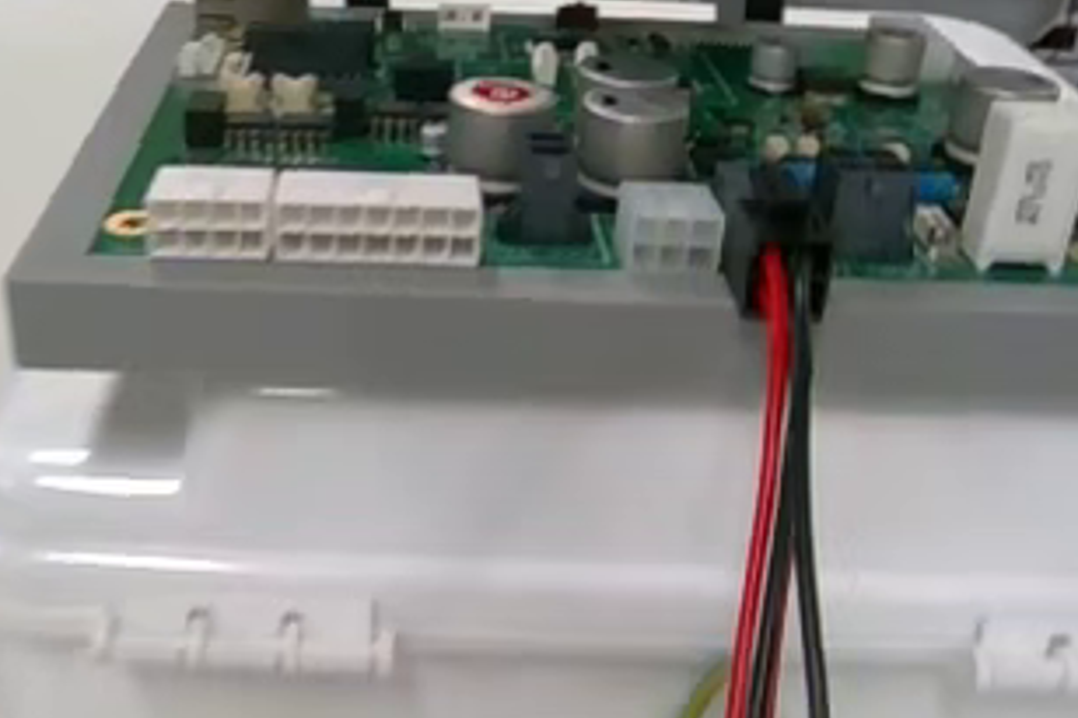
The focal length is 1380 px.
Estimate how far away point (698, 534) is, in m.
0.22
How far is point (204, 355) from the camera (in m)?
0.20
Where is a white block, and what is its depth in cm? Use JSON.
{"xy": [1027, 187], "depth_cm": 20.6}
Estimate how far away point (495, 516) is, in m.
0.22
